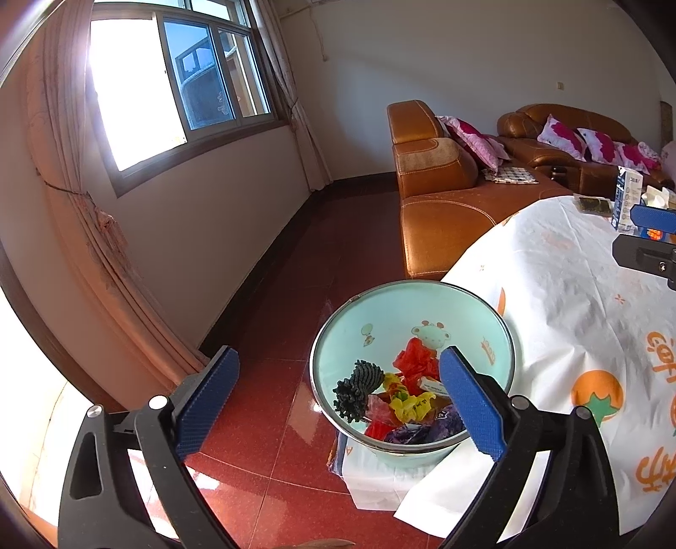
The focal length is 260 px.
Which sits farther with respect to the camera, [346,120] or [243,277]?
[346,120]

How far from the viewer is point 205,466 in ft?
2.191

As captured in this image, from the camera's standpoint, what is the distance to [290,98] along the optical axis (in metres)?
1.964

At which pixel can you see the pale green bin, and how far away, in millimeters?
(350,338), 345 millimeters

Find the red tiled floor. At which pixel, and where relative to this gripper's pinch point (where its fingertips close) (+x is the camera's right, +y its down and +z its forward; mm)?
[270,295], offset (-397, 72, 1359)

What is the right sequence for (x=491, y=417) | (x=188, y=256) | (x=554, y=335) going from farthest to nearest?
(x=188, y=256) > (x=554, y=335) > (x=491, y=417)

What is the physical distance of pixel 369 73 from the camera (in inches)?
77.40

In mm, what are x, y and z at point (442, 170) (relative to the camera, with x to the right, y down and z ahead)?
(497, -509, 1101)

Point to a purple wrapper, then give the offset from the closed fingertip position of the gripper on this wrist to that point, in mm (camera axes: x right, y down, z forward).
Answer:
[427, 430], offset (109, 154, 138)

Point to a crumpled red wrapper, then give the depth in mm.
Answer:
(416, 359), 368 mm

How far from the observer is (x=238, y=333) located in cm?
125.7

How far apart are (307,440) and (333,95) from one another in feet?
9.020

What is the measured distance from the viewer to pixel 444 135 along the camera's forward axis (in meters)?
1.227

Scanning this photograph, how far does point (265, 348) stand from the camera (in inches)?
45.02

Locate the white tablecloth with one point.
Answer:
[562, 320]

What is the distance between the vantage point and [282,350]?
111.6 cm

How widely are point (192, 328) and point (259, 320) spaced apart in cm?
37.0

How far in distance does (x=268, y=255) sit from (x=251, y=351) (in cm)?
75.4

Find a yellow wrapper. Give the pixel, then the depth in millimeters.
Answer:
[412, 403], 281 millimeters

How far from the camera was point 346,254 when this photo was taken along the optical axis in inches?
65.87

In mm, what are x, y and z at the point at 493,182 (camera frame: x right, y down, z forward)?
(811, -499, 1132)

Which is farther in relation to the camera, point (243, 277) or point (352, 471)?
point (243, 277)

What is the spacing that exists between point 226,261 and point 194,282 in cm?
26.9
